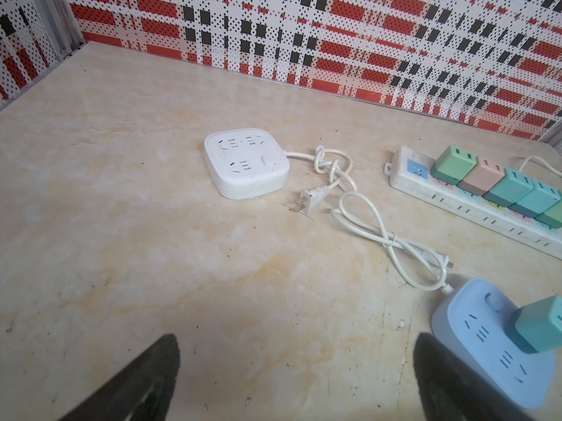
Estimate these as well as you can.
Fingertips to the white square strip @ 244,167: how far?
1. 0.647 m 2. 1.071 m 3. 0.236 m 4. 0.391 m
3
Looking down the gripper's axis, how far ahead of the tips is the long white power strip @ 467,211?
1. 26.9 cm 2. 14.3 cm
1
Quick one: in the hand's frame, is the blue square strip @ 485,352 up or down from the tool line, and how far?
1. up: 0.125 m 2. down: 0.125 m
2
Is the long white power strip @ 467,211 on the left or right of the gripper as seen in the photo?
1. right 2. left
1
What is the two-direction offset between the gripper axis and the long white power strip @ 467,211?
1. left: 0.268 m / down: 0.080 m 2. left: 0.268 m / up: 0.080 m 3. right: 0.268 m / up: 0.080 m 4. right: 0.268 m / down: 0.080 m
4
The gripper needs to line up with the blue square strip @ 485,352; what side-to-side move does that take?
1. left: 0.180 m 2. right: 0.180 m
2
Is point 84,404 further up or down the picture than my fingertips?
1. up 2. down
2
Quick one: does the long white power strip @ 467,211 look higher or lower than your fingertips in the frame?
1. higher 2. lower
1
